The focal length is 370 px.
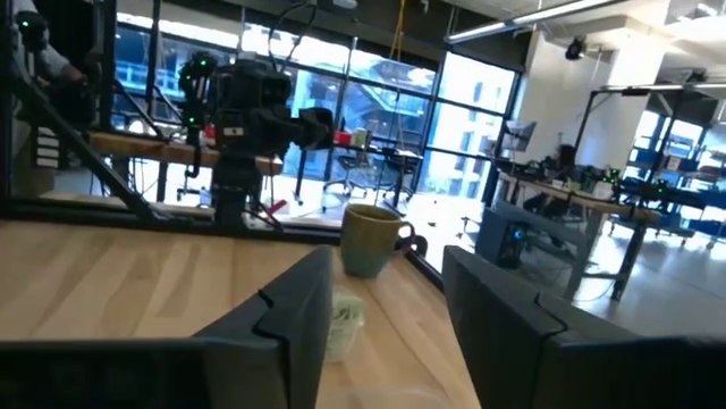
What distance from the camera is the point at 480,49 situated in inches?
194.42

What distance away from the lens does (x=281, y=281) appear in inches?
3.21

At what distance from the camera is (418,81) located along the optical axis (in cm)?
483.2

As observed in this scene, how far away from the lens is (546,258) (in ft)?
12.373

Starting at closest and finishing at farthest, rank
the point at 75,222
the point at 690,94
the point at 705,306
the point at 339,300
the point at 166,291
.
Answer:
1. the point at 339,300
2. the point at 166,291
3. the point at 75,222
4. the point at 705,306
5. the point at 690,94

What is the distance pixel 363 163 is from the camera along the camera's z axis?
463.4 cm

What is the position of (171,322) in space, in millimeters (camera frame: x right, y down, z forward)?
(-217, 137, 424)

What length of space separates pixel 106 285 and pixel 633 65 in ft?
19.257

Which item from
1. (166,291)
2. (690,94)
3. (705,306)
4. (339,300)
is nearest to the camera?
(339,300)

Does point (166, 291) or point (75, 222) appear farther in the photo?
point (75, 222)

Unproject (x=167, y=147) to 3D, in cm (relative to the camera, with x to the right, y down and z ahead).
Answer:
(-85.2, -24.5, 162.8)

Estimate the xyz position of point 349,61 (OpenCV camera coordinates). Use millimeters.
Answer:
(-131, -1744, 4590)

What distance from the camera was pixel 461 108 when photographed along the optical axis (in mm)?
5026

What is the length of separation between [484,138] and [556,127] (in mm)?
895

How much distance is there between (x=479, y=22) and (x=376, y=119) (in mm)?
1867

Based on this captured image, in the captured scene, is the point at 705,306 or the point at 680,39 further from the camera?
the point at 680,39

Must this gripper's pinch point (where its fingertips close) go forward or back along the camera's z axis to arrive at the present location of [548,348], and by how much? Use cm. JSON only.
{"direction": "back", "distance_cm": 4.8}

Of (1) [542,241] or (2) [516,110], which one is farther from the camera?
(2) [516,110]

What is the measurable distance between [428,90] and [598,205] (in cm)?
263.9

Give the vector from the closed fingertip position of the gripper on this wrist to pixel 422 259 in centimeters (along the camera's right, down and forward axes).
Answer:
(11.7, 9.8, 65.2)

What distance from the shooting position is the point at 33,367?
0.034m

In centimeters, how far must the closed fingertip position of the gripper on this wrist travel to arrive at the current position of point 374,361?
35.7

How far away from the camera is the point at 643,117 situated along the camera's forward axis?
4534 mm

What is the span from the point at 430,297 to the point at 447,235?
360.4cm

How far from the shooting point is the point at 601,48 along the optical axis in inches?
183.54

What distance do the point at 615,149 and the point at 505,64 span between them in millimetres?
1765

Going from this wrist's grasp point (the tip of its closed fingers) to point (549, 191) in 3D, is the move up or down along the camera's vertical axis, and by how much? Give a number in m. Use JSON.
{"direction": "up", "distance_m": 0.118}
